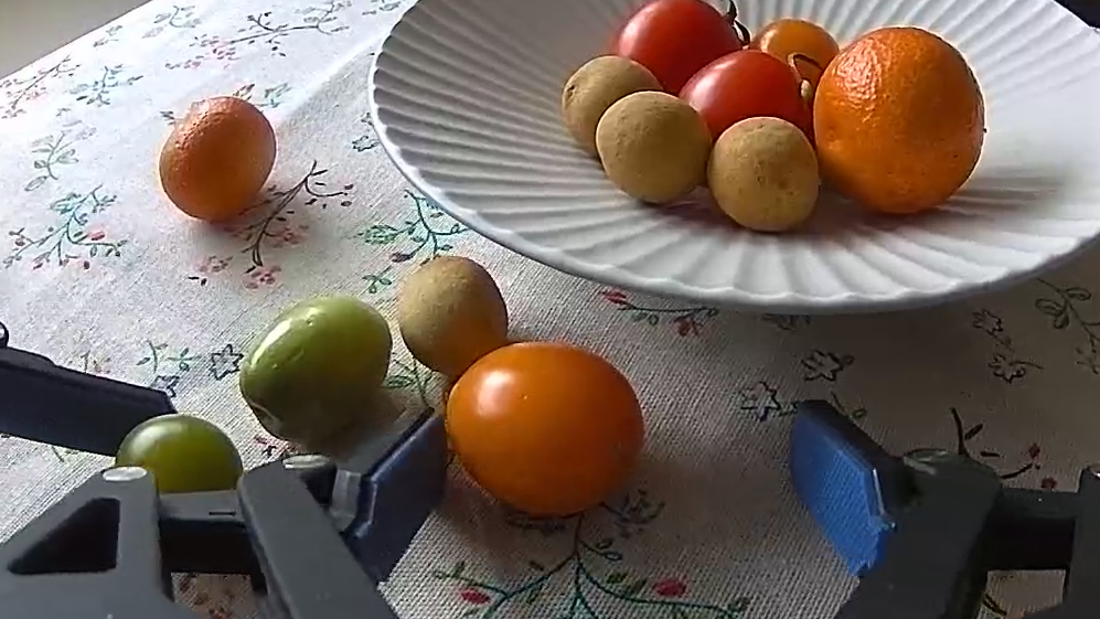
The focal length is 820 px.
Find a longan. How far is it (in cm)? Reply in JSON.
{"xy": [451, 298], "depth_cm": 16.8}
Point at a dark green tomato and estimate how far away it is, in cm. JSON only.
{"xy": [180, 452], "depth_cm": 13.4}
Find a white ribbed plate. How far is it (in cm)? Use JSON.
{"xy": [1061, 243], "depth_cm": 14.0}
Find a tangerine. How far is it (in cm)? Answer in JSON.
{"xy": [217, 157], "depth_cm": 21.0}
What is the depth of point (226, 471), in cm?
13.9
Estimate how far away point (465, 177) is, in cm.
17.3
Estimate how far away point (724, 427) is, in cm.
16.3
